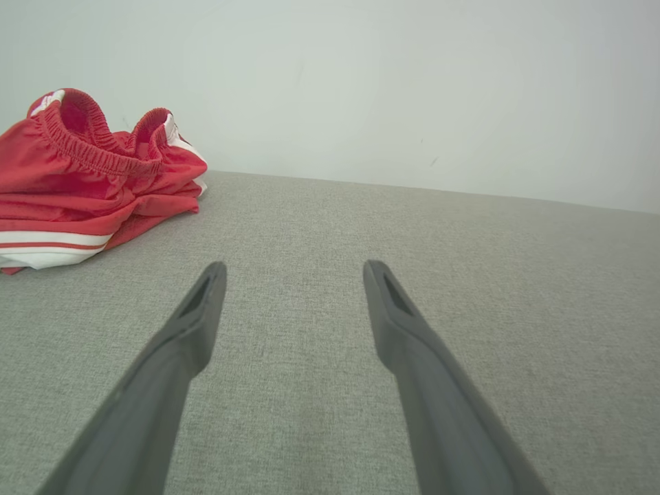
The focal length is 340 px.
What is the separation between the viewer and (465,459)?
0.187ft

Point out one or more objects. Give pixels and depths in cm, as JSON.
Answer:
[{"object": "garment", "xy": [58, 183], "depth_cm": 23.3}]

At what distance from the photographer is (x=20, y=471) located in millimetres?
140

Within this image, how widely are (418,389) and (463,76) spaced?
65.6 centimetres

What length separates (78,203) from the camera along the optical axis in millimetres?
243

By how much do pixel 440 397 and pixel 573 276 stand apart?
32.8cm

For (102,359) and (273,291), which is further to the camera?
(273,291)

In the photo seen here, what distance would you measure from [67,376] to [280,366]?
132 mm

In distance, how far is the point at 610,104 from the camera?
25.03 inches

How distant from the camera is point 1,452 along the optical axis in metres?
0.143

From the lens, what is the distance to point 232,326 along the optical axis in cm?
22.5

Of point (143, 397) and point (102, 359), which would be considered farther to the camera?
point (102, 359)

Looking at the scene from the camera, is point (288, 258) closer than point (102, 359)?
No

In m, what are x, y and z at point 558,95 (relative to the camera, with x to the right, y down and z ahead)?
(0.400, -0.266, 0.626)

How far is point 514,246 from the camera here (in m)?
0.359

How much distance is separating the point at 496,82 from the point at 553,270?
1.388 feet

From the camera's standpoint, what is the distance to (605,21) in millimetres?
573

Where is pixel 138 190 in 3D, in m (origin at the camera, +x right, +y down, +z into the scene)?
(-0.169, -0.051, 0.279)
